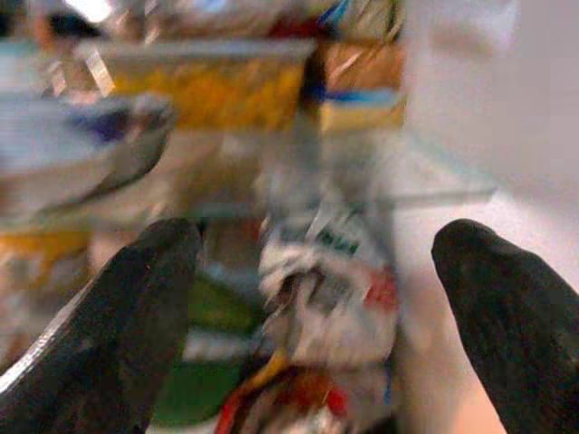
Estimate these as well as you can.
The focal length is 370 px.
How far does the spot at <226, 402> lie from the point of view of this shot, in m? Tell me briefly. The camera sees the spot at <226, 402> at a depth of 0.285 metres.
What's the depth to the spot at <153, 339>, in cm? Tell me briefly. The camera is separated from the spot at <153, 339> by 6.9 centimetres.
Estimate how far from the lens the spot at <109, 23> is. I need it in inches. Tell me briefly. The z-distance from the camera to the spot at <109, 23> is 10.1 inches.
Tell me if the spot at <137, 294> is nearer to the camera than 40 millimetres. no
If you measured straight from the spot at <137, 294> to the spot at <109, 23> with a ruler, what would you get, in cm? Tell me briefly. The estimated distance from the spot at <109, 23> to the spot at <137, 294> is 26.2 centimetres.
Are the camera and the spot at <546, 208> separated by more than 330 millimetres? no
